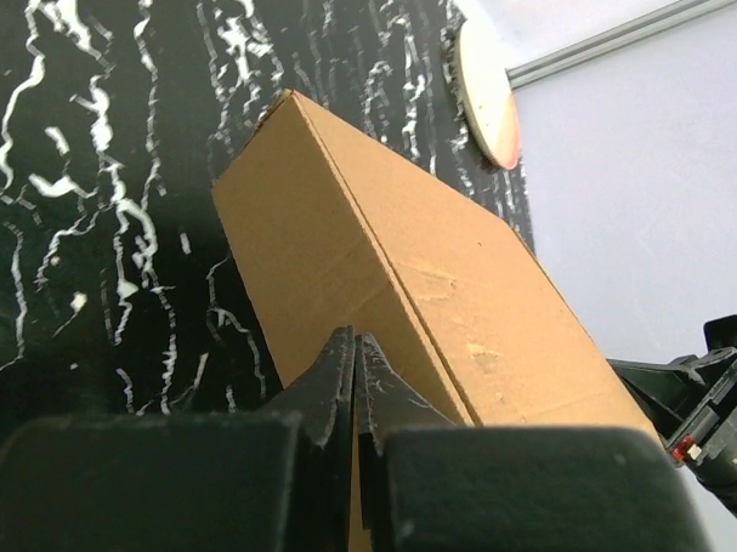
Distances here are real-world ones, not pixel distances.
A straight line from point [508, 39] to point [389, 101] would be 47cm long.
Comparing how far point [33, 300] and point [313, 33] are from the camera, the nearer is point [33, 300].
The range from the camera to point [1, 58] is 18cm.
